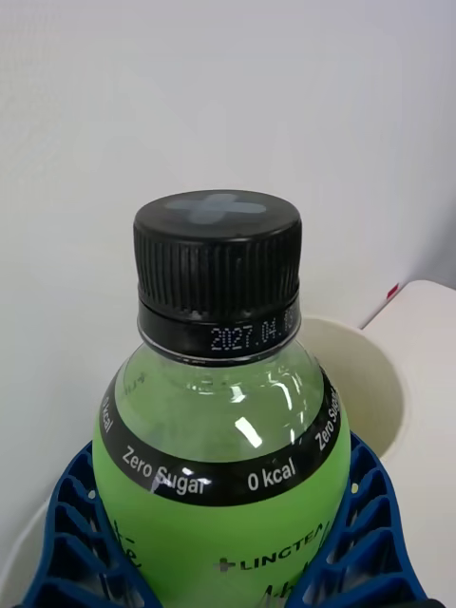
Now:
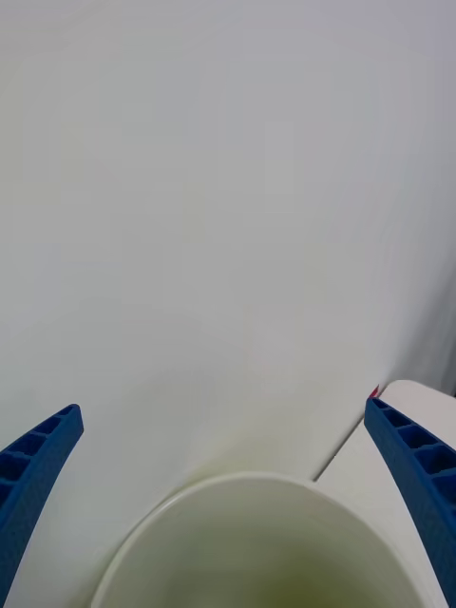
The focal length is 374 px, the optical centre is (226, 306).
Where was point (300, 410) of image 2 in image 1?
[325, 293]
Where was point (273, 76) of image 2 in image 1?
[313, 37]
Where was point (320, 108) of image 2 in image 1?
[347, 55]
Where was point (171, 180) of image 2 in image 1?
[247, 115]
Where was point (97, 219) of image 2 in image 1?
[207, 141]
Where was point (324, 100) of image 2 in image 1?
[351, 48]
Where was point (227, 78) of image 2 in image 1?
[283, 44]
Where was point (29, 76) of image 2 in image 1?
[181, 61]
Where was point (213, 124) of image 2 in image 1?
[273, 77]
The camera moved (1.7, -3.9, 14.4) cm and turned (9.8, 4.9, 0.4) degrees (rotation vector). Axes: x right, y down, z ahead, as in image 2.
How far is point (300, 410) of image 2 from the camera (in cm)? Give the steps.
Match in image 1: (325, 293)
Lens distortion: small
With the camera's turn undone = (325, 293) rotated by (-9.8, -4.9, -0.4) degrees = (292, 356)
Parallax in y = 356 - 410 = -54 px
Pixels from centre = 356 - 306 = 50 px
Depth = (focal length * move down - pixels from centre * move ahead) / parallax = (374 * (-3.9) - 50 * 14.4) / (-54) = (-1458.6 - 720) / (-54) = -2178.6 / (-54) = 40.3 cm
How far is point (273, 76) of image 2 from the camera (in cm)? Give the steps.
Match in image 1: (313, 37)
Lens distortion: small
With the camera's turn undone = (313, 37) rotated by (-9.8, -4.9, -0.4) degrees = (272, 127)
Parallax in y = 127 - 76 = 51 px
Pixels from centre = 127 - 306 = -179 px
Depth = (focal length * move down - pixels from centre * move ahead) / parallax = (374 * (-3.9) - (-179) * 14.4) / 51 = (-1458.6 - (-2577.6)) / 51 = 1119 / 51 = 21.9 cm
